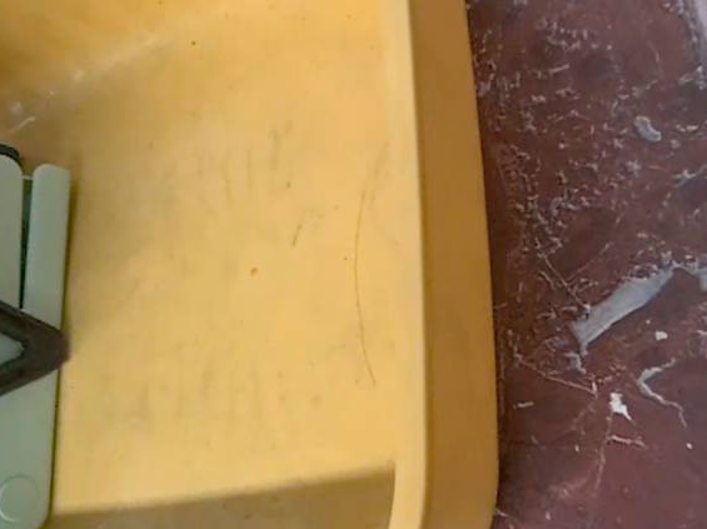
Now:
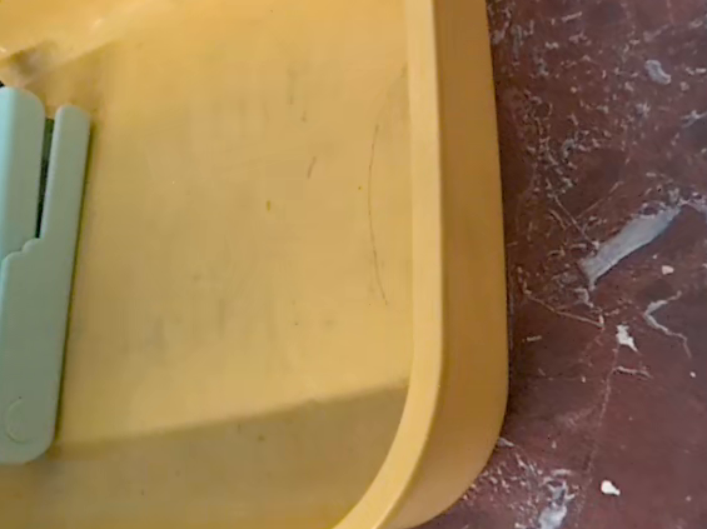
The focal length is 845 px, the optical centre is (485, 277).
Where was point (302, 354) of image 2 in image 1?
[289, 417]
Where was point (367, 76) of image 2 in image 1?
[350, 129]
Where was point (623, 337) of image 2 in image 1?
[617, 405]
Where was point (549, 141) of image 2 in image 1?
[538, 199]
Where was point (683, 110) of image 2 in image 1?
[675, 169]
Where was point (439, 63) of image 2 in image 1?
[421, 139]
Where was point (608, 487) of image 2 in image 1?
out of view
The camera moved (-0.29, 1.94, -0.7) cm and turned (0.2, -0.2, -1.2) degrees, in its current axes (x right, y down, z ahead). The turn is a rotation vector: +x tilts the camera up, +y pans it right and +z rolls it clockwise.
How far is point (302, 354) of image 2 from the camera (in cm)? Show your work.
Same point in image 1: (289, 417)
Lens distortion: small, but non-square pixels can throw off triangulation
Depth by eye ≈ 29.7 cm
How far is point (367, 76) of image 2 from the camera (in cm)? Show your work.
Same point in image 1: (350, 129)
Lens distortion: small, but non-square pixels can throw off triangulation
Depth by eye ≈ 30.9 cm
